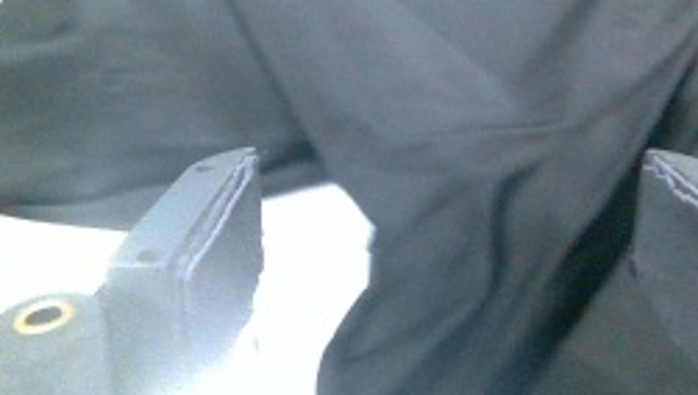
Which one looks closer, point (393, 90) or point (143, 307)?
point (143, 307)

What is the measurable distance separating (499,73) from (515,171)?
0.05 metres

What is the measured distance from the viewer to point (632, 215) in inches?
5.89

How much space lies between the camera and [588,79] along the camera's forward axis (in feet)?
0.60

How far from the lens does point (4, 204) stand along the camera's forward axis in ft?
0.53

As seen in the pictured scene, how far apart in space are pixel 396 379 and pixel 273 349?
0.099 feet

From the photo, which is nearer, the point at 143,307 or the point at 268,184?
the point at 143,307

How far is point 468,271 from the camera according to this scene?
0.461 ft

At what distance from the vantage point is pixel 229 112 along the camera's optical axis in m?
0.16

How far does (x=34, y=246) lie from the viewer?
0.17 metres

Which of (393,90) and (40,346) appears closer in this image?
(40,346)

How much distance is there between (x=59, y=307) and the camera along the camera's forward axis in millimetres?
67

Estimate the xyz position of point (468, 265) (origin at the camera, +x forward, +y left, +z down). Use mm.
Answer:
(141, -28, 16)

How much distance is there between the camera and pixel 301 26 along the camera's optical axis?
15.7 cm

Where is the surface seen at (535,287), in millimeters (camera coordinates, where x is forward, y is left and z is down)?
(140, -44, 21)

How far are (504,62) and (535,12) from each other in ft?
0.09

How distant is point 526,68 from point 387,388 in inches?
4.27
